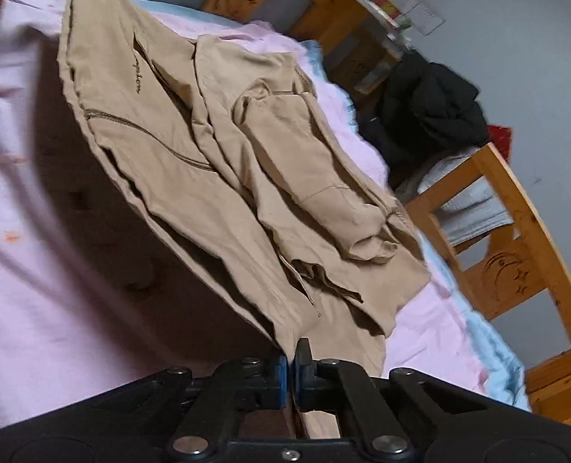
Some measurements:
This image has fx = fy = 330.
Query: What's the depth to pixel 544,366, in centimetres?
Result: 50.6 centimeters.
Query: distance from camera to pixel 204,415, in centimetres?
Result: 6.2 centimeters.
Query: Taking pixel 403,352 as the closer one, how much farther is pixel 430,66, in centimetres?
Result: 53.7 centimeters.
